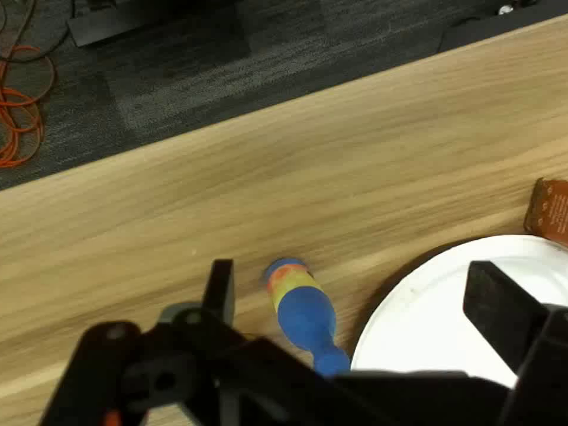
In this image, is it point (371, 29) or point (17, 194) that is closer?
point (17, 194)

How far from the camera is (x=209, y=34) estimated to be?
4.107 ft

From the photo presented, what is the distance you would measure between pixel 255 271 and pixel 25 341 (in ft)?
0.521

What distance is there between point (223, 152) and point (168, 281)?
9.5cm

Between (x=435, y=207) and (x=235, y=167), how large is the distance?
14.6 cm

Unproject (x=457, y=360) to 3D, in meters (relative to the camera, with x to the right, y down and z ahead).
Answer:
(0.140, 0.119, 0.354)

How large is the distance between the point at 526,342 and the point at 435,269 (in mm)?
186

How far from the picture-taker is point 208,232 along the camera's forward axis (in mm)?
288

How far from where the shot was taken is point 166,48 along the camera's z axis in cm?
124.0

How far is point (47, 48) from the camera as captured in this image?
1189 millimetres

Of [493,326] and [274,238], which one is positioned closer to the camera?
[493,326]

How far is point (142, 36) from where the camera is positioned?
1.222 m

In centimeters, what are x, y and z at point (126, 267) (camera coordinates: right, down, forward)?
(-10.4, 3.6, 28.4)

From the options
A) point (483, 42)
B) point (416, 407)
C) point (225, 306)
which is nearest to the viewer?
point (416, 407)

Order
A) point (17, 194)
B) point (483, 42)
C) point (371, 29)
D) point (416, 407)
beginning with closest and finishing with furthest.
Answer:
point (416, 407), point (17, 194), point (483, 42), point (371, 29)

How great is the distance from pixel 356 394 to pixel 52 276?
25.2cm

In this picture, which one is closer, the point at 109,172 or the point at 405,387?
the point at 405,387

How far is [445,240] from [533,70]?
131 mm

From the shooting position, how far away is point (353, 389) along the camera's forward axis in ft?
0.283

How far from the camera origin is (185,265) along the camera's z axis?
11.46 inches

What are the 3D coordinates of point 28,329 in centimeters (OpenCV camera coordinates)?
(-16.9, 7.7, 28.1)

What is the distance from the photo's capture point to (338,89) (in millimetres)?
282

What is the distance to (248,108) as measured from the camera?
1.323m
